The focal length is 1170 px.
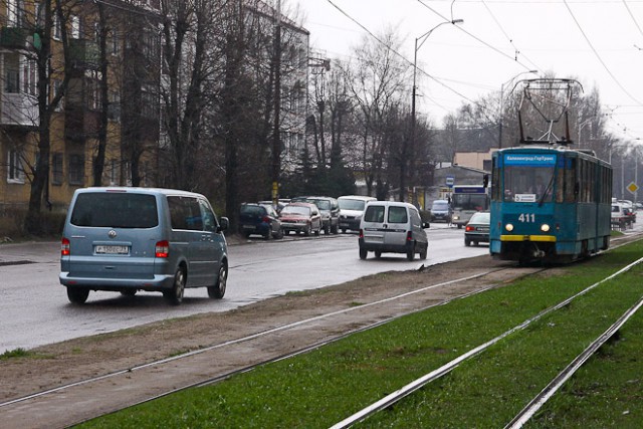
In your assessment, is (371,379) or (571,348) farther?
(571,348)

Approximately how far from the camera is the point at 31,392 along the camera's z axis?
9.56 m

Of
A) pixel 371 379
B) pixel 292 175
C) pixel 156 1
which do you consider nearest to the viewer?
pixel 371 379

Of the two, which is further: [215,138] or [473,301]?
[215,138]

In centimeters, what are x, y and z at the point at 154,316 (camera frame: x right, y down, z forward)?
(-239, 147, 1680)

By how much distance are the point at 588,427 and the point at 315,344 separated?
223 inches

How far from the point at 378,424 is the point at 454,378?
226cm

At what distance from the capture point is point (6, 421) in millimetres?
8156

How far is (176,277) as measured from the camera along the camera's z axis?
18422mm

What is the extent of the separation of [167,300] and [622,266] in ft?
45.0

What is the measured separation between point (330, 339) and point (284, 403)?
5.01 meters

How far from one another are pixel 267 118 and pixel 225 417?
45.6 metres

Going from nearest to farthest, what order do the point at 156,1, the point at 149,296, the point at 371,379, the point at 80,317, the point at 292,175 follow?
the point at 371,379 < the point at 80,317 < the point at 149,296 < the point at 156,1 < the point at 292,175

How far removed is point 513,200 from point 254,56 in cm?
2135

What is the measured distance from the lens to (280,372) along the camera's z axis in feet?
33.8

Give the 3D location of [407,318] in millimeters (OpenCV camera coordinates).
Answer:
(1141, 1388, 15586)

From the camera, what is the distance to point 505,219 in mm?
29359

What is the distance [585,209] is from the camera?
31.2 metres

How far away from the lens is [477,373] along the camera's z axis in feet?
33.0

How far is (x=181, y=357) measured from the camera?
11.9m

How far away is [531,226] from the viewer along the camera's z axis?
2911cm

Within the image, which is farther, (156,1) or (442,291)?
(156,1)

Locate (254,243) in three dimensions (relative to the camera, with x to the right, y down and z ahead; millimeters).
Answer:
(-2650, 1156, 46562)
